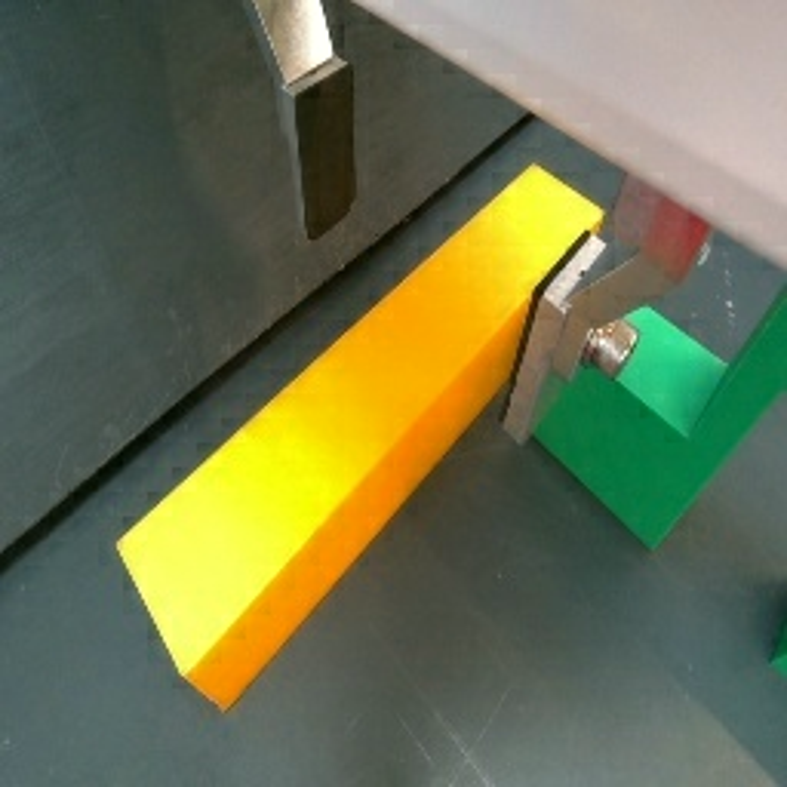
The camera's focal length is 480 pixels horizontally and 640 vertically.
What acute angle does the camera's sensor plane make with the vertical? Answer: 53°
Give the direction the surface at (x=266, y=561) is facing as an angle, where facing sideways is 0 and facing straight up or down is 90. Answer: 90°
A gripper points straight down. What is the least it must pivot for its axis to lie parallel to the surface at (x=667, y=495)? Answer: 2°
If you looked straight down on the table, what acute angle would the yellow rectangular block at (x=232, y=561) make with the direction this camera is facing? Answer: 44°
